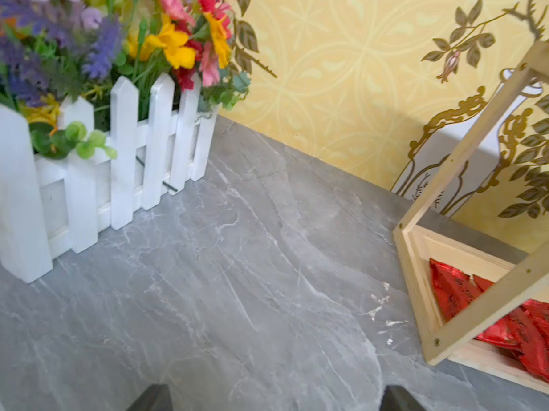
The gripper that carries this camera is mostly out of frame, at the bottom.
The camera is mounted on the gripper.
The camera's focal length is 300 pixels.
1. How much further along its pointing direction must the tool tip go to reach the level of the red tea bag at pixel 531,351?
13.2cm or so.
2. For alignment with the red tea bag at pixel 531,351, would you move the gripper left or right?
My answer: right.
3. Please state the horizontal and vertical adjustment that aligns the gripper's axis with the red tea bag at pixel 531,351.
It's 23.5cm to the right and 12.2cm down in the gripper's frame.
